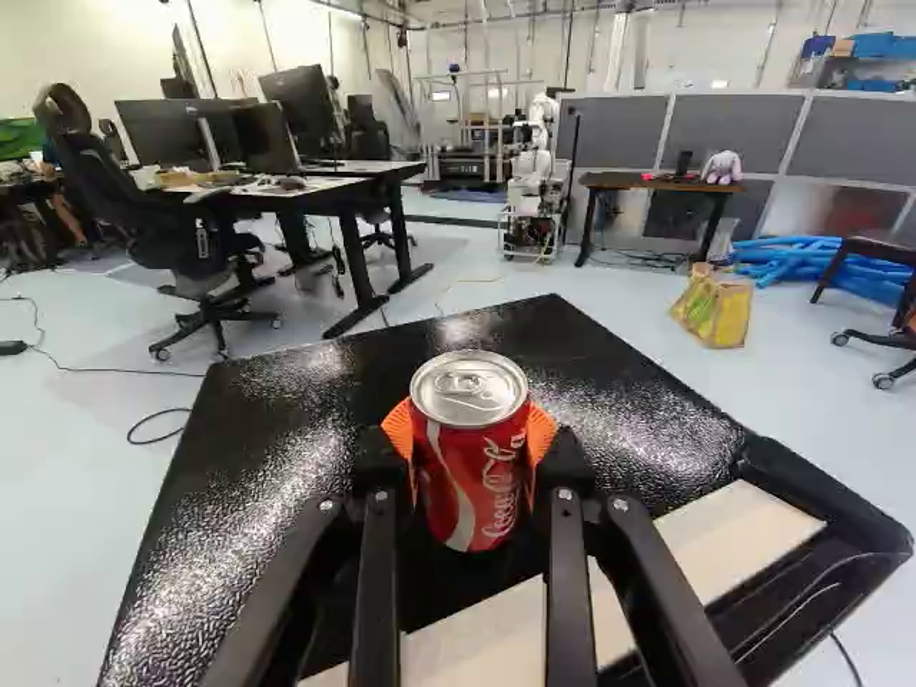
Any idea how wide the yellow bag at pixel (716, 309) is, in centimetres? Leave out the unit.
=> 41.8
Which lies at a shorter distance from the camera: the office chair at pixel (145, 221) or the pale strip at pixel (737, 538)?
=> pale strip
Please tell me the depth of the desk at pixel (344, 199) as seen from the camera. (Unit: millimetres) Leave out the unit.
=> 1523
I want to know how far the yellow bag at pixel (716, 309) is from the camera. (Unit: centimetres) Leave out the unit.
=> 177.1
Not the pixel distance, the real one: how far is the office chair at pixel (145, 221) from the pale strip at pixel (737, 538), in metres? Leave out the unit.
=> 2.123
